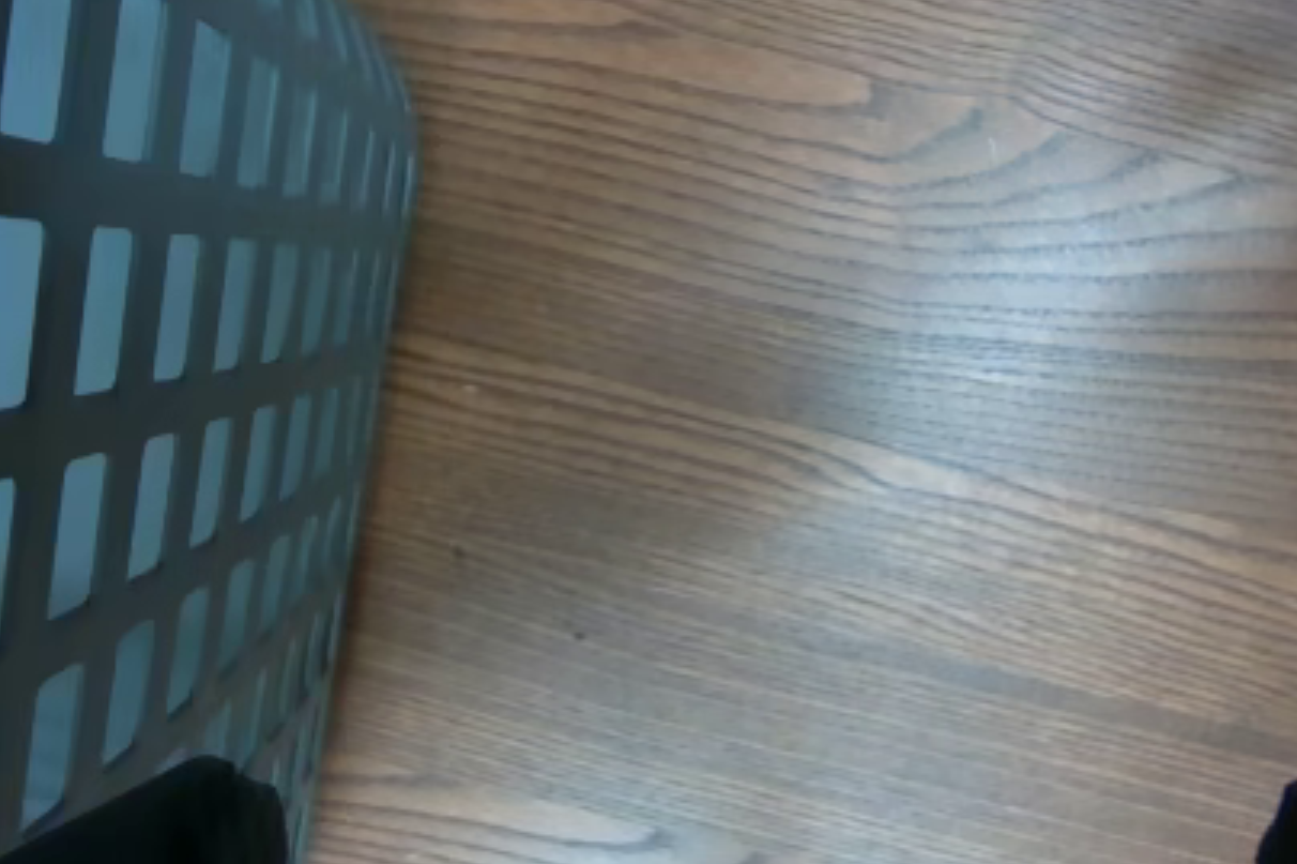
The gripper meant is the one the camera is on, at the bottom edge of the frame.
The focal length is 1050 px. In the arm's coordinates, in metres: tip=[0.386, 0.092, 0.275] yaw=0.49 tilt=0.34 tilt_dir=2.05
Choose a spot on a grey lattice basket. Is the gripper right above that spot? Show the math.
Grey lattice basket: at (110, 534)
Going straight down, the gripper lands at: (756, 457)
Error right in the image ≈ -0.107 m
Error up in the image ≈ 0.010 m, after correcting for the viewing angle (in raw pixels, the point is below the landing spot)
Image right, in the arm's axes = (cos(yaw), sin(yaw)) = (cos(0.49), sin(0.49)) = (0.882, 0.471)
Image up, in the arm's axes = (-sin(yaw), cos(yaw)) = (-0.471, 0.882)
Move = error right * image right + error up * image up = -0.107 * (0.882, 0.471) + 0.010 * (-0.471, 0.882) = (-0.099, -0.042) m
New position = tip + move = (0.386, 0.092) + (-0.099, -0.042) = (0.287, 0.050) m
Distance to move = sqrt((-0.099)^2 + (-0.042)^2) = 0.108 m
Lined up (within 0.02 m)? 0.108 >= 0.02, so no
